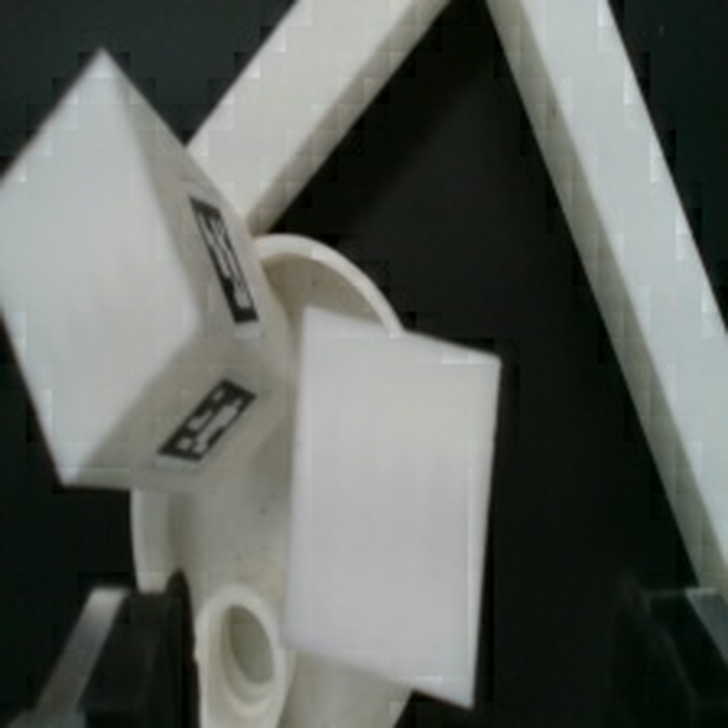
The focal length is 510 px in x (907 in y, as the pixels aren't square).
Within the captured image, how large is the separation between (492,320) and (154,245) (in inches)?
4.80

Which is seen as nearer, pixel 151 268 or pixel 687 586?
pixel 151 268

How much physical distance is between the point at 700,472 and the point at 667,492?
31mm

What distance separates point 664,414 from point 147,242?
5.84 inches

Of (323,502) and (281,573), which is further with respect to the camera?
(281,573)

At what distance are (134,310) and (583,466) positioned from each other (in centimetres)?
15.2

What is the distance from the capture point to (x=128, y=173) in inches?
3.93

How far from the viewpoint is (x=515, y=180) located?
183 millimetres

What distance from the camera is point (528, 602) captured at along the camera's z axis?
190mm

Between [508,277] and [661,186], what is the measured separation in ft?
0.166

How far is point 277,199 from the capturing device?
0.562 feet

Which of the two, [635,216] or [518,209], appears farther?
[518,209]

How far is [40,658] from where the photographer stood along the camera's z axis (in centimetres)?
20.5

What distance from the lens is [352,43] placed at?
15.5cm

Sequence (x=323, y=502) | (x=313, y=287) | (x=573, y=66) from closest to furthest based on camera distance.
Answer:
(x=323, y=502) → (x=573, y=66) → (x=313, y=287)

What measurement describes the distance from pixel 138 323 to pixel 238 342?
0.88 inches

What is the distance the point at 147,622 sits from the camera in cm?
7.5

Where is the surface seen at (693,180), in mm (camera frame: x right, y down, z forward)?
(113, -35, 179)

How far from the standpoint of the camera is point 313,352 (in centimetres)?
9.0

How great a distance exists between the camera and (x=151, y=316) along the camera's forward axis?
0.101m

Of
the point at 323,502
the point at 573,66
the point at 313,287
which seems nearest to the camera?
the point at 323,502

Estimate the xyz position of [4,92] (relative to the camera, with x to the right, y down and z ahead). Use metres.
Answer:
(-0.139, -0.057, 0.195)

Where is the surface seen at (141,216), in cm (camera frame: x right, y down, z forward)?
(-4.4, -1.6, 10.0)
